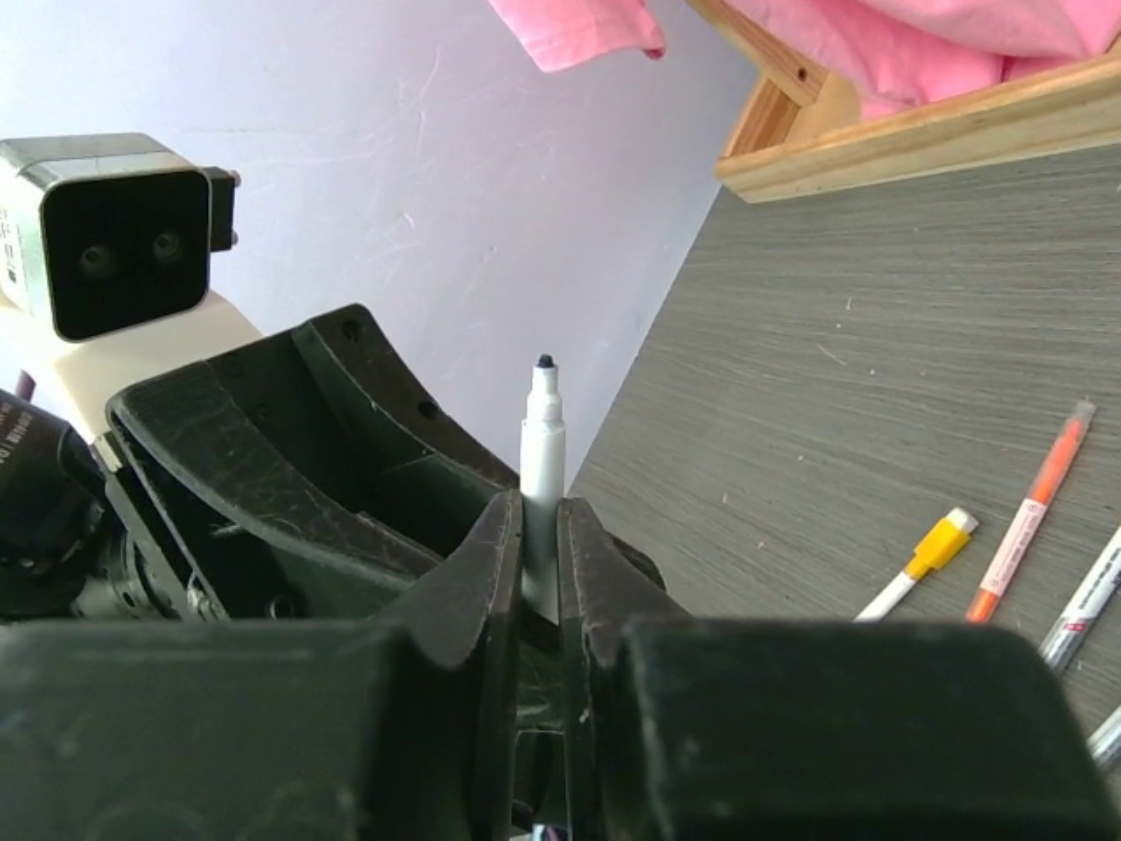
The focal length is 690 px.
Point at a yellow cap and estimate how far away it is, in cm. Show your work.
Location: (943, 542)
Edge pixels: (909, 576), (969, 515)
Size in pixels = sqrt((969 - 909)^2 + (576 - 515)^2) = 86 px
True size: about 4.4 cm
Distance from the camera = focal length * true size / size in pixels = 690 * 4.4 / 86 = 35.3 cm
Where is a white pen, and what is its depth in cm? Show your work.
Location: (543, 428)
Edge pixels: (542, 356), (542, 615)
Size in pixels = 615 - 356 = 259 px
True size: about 5.2 cm
Distance from the camera = focal length * true size / size in pixels = 690 * 5.2 / 259 = 13.9 cm
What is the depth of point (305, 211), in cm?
62.6
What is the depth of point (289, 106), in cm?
60.0
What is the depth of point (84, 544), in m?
0.214
